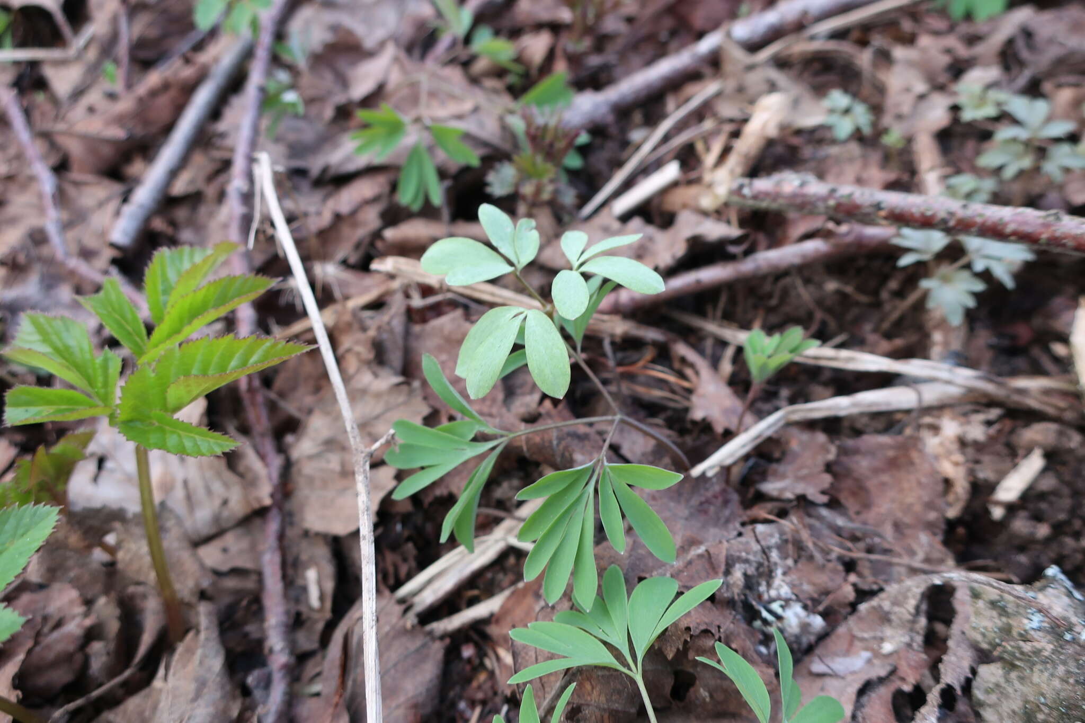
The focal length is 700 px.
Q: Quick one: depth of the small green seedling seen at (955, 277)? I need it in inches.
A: 8.2
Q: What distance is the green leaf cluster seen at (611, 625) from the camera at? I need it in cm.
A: 14.8
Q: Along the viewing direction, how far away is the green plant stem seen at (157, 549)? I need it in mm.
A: 171
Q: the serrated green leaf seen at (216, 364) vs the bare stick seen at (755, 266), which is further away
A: bare stick
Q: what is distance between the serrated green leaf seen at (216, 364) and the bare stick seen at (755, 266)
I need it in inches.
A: 6.2
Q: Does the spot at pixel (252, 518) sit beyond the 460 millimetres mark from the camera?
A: Nope.
